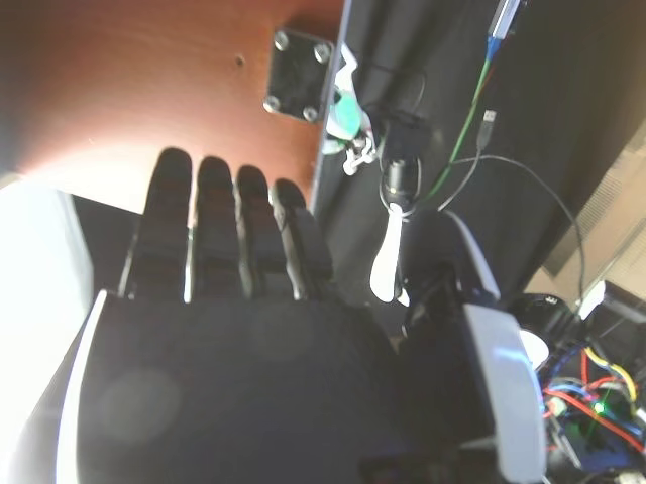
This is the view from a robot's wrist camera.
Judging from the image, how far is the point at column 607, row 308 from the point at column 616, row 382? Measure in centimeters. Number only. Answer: 10.8
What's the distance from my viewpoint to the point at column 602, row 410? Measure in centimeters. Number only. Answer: 29.0
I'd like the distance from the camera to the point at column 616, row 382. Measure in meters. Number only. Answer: 0.325
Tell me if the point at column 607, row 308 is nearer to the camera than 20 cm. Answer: No.
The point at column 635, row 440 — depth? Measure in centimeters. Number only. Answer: 26.8
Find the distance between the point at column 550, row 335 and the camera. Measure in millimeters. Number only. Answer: 431
